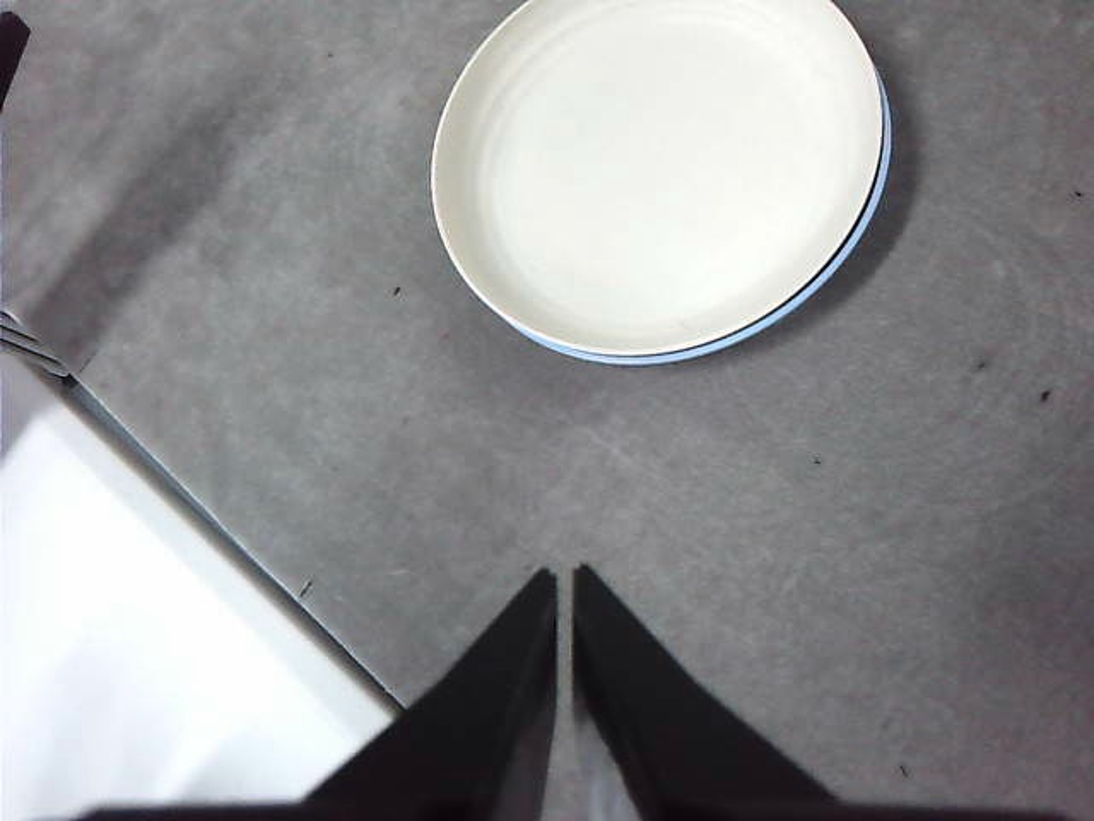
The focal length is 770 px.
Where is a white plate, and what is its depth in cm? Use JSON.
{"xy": [658, 161], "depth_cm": 37.0}
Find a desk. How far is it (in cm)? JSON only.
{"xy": [855, 548], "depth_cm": 29.7}
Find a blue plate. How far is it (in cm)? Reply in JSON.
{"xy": [862, 224], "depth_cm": 31.7}
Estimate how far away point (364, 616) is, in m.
0.353
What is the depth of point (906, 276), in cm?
32.2
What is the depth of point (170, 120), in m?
0.501
